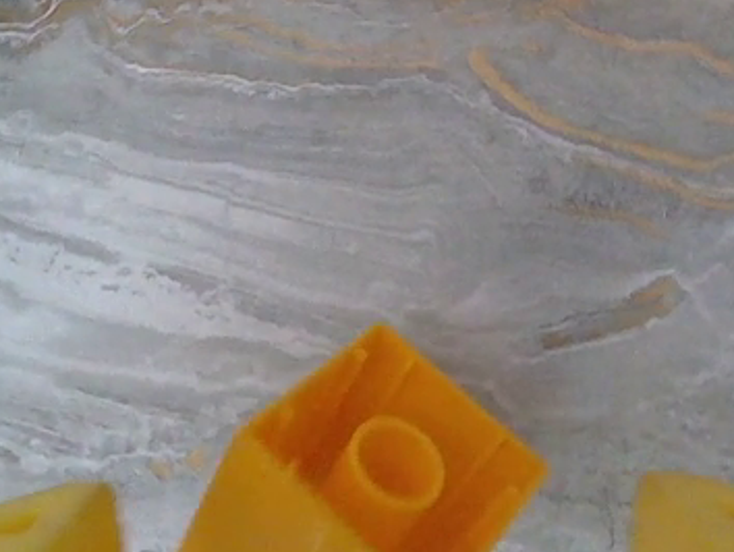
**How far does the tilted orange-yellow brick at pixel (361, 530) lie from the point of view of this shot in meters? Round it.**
0.09 meters

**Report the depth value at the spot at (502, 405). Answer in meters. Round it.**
0.14 meters

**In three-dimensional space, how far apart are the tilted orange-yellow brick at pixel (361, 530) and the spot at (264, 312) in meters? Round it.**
0.06 meters

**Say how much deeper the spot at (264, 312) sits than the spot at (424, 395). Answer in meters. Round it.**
0.04 meters

